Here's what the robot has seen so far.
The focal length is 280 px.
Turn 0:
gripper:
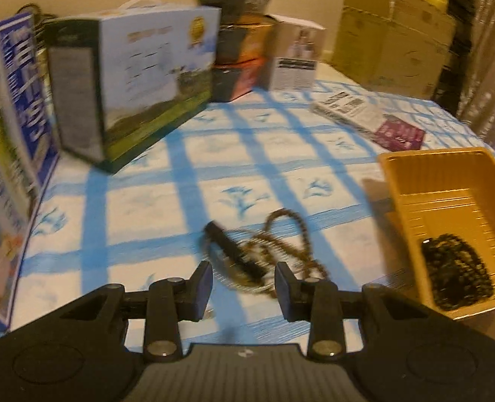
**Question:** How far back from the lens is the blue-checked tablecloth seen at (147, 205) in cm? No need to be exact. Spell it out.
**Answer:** Thirty-one centimetres

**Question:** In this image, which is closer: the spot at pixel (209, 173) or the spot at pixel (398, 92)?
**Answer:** The spot at pixel (209, 173)

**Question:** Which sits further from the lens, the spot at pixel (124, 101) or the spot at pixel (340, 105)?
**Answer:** The spot at pixel (340, 105)

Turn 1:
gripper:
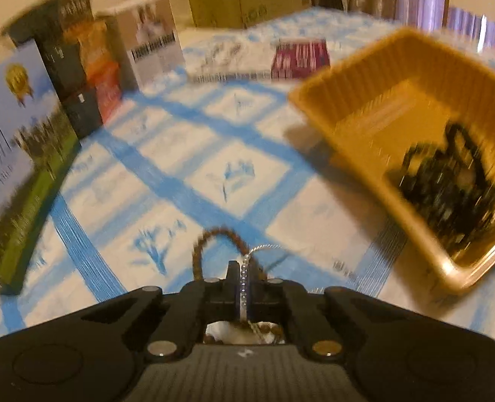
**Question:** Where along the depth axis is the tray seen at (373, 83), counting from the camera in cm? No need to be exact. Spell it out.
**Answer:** Thirty-one centimetres

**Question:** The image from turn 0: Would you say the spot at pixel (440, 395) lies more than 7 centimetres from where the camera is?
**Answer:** No

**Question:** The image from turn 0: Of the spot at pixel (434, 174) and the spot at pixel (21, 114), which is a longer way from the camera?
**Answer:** The spot at pixel (434, 174)

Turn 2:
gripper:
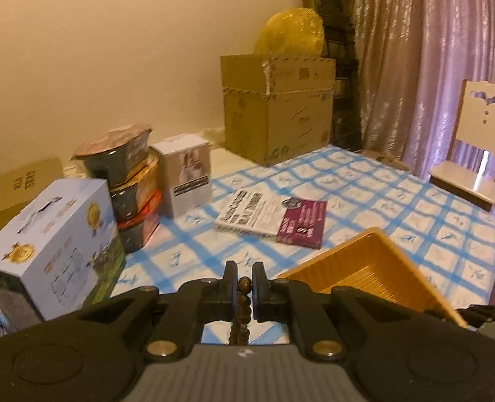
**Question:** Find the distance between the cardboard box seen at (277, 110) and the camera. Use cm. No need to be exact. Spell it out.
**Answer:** Ninety-four centimetres

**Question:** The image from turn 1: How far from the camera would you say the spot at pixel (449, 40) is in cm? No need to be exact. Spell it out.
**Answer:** Eighty-four centimetres

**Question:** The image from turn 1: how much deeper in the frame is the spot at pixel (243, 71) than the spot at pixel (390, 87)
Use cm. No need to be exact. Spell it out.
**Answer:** Fourteen centimetres

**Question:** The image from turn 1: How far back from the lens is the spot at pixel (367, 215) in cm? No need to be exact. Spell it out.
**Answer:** Twenty-four centimetres

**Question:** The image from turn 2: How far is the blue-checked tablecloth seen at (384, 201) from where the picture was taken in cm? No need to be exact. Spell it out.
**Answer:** Eighty centimetres

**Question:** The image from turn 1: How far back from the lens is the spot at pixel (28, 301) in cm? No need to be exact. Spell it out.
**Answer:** Twenty-one centimetres

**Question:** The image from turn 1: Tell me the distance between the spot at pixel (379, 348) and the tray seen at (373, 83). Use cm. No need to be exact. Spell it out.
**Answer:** Thirty-four centimetres

